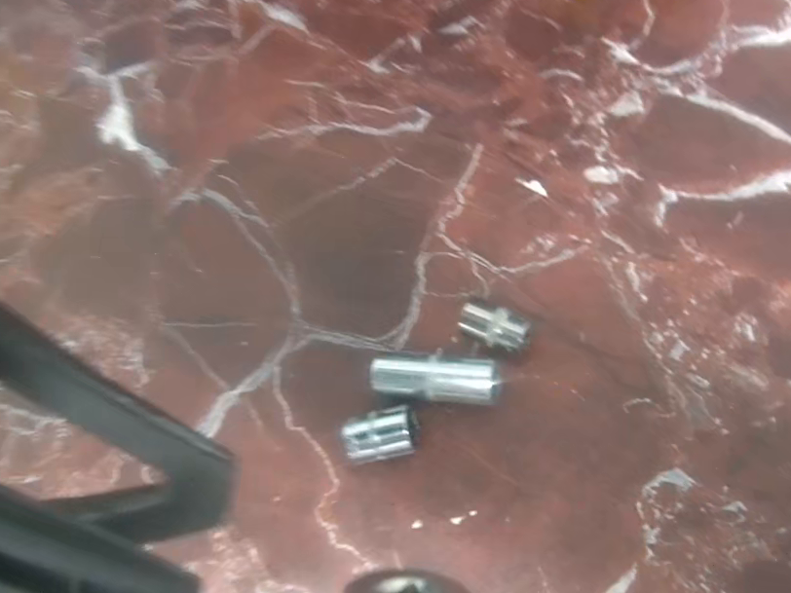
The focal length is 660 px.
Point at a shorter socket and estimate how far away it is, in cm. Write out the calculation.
Location: (378, 437)
Endpoints: (342, 443), (417, 428)
Span in the image = sqrt((417 - 342)^2 + (443 - 428)^2) = 76 px
Physical span ≈ 3.1 cm
Depth = focal length * physical span / span in the image = 660 * 3.1 / 76 = 26.9 cm
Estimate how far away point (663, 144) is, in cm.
26.4
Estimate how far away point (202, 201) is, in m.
0.341
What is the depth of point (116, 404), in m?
0.141
